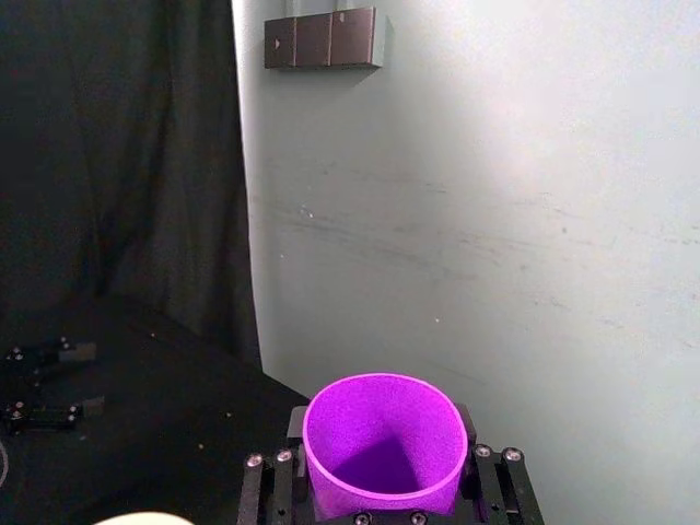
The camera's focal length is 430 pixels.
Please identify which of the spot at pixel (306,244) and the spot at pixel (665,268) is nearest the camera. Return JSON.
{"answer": "spot at pixel (665,268)"}
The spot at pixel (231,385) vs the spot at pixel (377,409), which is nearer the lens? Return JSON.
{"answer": "spot at pixel (377,409)"}
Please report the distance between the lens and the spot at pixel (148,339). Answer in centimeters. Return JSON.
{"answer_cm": 73.2}
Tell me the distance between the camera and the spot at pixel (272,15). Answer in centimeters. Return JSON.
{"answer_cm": 86.4}
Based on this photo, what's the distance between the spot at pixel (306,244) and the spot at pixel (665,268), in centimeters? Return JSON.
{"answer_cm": 64.4}
